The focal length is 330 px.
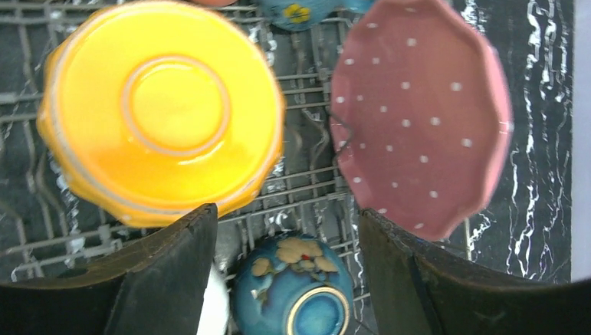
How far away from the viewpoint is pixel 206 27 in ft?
0.886

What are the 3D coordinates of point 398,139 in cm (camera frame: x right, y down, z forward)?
(9.1, -2.4, 29.2)

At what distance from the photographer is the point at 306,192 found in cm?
36.2

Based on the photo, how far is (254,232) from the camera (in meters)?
0.339

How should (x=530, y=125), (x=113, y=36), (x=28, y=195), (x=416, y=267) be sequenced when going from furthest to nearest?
(x=530, y=125) → (x=28, y=195) → (x=113, y=36) → (x=416, y=267)

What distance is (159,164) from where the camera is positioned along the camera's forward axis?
0.822 ft

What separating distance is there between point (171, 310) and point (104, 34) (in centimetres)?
22.5

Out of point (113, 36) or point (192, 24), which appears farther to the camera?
point (192, 24)

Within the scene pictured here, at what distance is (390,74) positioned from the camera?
281 mm

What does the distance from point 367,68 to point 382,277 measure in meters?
0.238

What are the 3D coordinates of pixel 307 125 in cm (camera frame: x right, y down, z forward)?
(1.3, -4.5, 35.9)

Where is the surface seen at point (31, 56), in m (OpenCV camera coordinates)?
(-0.210, -0.088, 0.259)

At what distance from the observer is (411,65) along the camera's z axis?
0.838 ft

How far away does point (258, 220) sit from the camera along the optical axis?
34.1cm

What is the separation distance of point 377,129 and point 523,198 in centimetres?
34.6

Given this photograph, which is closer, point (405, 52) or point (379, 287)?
point (379, 287)

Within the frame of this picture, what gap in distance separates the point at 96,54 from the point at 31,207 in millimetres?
136

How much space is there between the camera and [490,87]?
0.195m

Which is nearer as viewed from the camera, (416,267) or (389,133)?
(416,267)

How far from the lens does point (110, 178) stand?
235 mm

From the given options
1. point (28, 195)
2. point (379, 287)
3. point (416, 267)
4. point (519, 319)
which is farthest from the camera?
point (28, 195)

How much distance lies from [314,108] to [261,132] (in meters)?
0.099

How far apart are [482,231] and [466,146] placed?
315 millimetres
